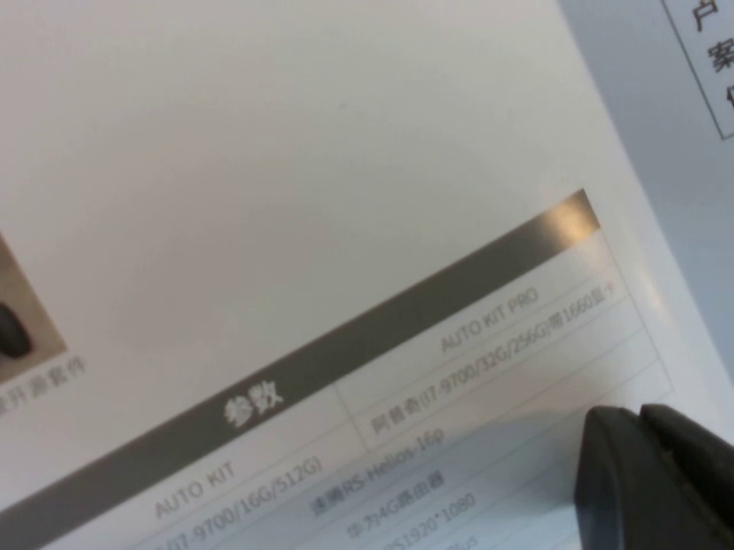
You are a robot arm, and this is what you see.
- Estimate the camera's range to pixel 251,503.
- 10.3 cm
- Depth estimate for pixel 473,392, please.
- 11.1 cm
- Pixel 95,243 closer than 6 cm to the lens?
- No
- How far is it from pixel 260,521 over to pixel 251,503?
- 0.3 cm
- Let me know the depth of pixel 163,103.
- 10.2 cm
- Depth estimate for pixel 260,521, please.
- 10.4 cm
